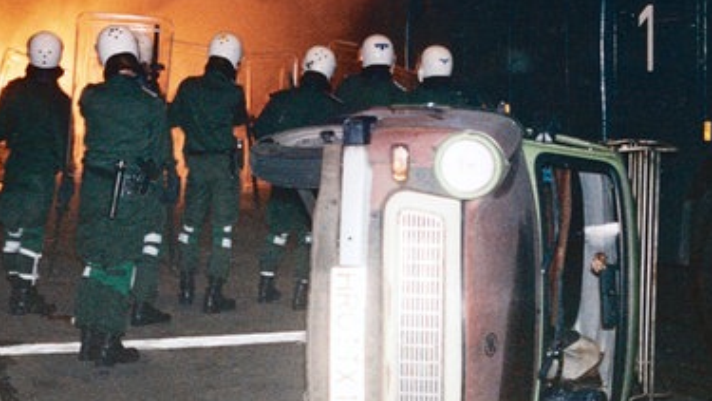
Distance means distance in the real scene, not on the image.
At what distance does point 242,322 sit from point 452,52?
2624 mm

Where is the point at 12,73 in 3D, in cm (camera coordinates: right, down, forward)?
(-429, -159, 1387)

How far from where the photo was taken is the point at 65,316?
335 inches

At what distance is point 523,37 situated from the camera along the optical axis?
817 cm

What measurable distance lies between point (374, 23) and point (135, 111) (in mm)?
15888

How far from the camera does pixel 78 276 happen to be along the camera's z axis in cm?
1026

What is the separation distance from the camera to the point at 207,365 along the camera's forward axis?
708 cm

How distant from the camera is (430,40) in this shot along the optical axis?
355 inches

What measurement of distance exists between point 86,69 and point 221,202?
747cm

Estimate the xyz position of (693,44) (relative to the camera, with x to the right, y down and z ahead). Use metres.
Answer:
(2.09, -0.97, 7.25)

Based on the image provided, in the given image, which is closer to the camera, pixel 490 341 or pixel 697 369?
pixel 490 341

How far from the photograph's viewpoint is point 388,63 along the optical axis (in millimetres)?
9832

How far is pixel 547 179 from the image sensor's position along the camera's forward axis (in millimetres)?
4750

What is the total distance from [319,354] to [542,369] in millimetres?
880

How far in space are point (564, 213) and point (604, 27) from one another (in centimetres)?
325

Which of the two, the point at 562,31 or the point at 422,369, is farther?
the point at 562,31

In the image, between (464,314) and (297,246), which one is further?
(297,246)

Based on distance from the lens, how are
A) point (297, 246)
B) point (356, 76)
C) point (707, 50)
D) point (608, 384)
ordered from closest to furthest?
1. point (608, 384)
2. point (707, 50)
3. point (356, 76)
4. point (297, 246)

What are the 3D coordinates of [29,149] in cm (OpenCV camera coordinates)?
(-258, -41, 879)

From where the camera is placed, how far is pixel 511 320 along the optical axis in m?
3.82

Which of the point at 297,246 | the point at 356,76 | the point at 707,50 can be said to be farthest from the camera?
the point at 297,246

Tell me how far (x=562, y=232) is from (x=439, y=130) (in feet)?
4.43

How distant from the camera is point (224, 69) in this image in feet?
29.6
